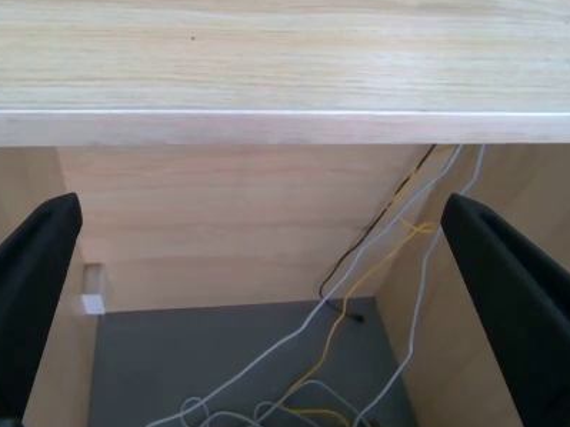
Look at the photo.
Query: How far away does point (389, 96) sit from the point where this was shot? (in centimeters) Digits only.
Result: 21.4
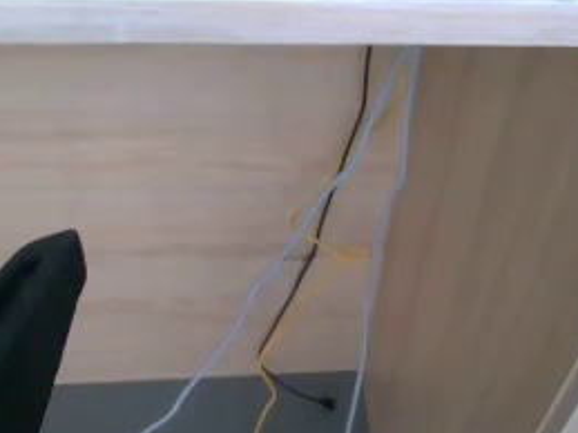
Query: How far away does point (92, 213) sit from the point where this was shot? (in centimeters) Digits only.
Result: 97.5
